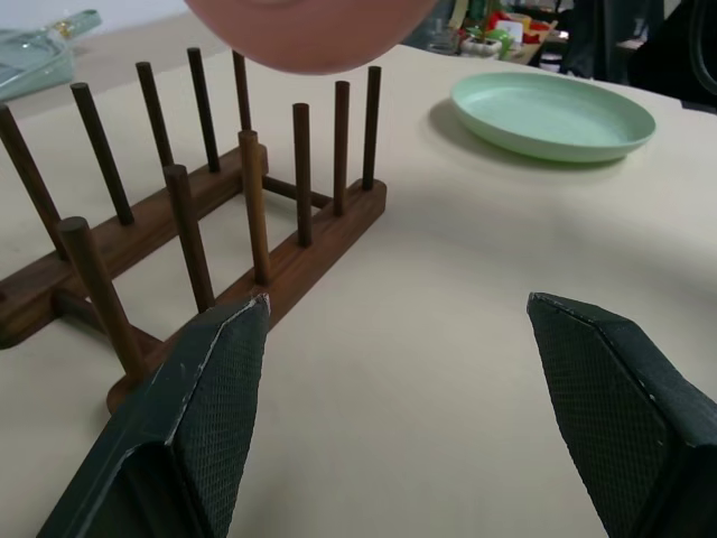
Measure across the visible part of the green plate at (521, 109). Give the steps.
Actual span ~ 18.6 cm
Opposite edges: (450, 92), (646, 141)
Apparent span = sqrt((646 - 450)**2 + (141 - 92)**2) = 202 px
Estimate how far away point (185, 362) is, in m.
0.070
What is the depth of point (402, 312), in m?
0.236
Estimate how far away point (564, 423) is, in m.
0.089
